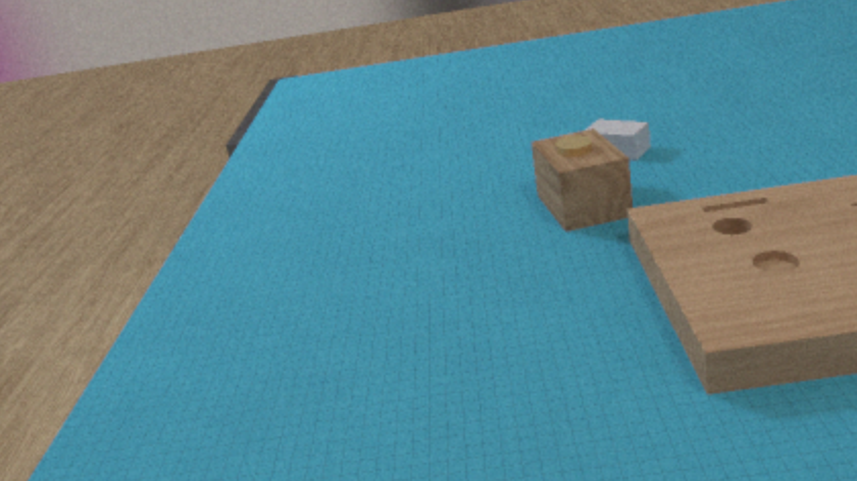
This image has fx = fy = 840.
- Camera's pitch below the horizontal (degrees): 26
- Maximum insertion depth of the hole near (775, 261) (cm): 0.6
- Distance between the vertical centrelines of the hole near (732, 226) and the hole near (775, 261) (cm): 5.2
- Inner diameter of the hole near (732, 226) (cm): 2.4
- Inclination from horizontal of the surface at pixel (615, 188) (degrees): 90
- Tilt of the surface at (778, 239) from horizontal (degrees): 0
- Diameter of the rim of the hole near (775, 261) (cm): 2.6
